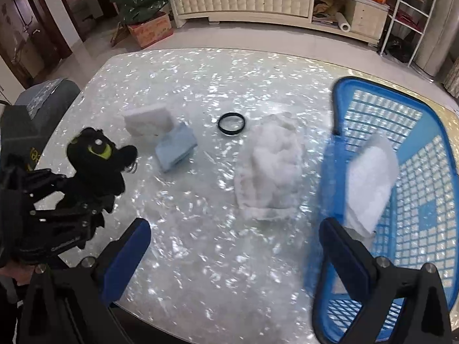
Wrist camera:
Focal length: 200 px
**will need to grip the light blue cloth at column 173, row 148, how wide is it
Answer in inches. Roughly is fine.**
3 inches

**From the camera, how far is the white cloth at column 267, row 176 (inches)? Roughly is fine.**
10 inches

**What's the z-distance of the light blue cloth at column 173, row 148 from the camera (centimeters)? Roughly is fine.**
30 centimeters

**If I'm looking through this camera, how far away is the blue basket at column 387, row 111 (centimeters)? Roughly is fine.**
20 centimeters

